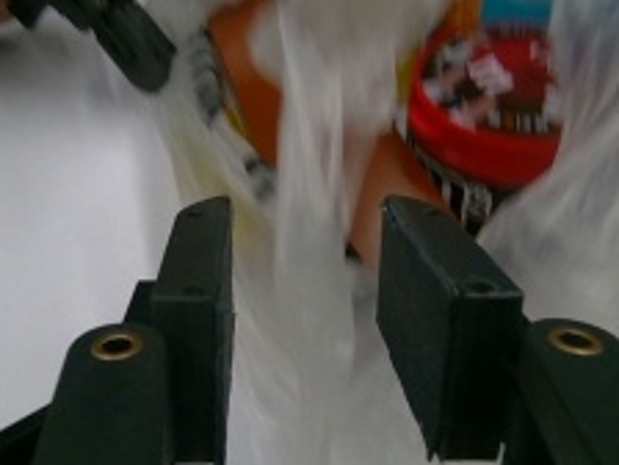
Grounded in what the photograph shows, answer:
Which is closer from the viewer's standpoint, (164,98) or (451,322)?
(451,322)

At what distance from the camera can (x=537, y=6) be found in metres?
0.216

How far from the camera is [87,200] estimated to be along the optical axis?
0.265 meters

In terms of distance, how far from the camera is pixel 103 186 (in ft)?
0.887

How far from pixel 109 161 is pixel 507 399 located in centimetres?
24.2

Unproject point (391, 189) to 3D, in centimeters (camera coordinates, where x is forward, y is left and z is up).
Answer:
(19.3, -2.5, 1.4)

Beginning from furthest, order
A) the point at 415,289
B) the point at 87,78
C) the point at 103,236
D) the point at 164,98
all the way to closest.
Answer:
1. the point at 87,78
2. the point at 164,98
3. the point at 103,236
4. the point at 415,289

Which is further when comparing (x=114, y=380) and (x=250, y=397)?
(x=250, y=397)

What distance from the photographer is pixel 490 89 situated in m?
0.183

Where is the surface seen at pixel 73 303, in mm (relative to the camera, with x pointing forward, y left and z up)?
(230, 93, -28)

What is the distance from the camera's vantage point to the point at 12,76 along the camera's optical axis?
329 mm

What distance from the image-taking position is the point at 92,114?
0.998 ft

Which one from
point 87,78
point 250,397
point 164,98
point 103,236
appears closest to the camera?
point 250,397

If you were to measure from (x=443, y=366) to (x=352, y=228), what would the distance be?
0.114 metres

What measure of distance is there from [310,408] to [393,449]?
2.8 centimetres

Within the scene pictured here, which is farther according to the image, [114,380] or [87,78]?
[87,78]

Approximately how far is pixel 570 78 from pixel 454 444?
139 mm

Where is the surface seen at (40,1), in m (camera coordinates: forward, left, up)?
(0.267, 0.127, 0.109)

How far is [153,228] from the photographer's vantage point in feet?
0.831

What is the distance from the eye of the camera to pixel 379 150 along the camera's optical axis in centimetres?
19.9

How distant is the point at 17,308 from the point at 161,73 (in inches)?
4.88

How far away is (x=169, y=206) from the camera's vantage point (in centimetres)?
26.2

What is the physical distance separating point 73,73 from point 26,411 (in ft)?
0.662
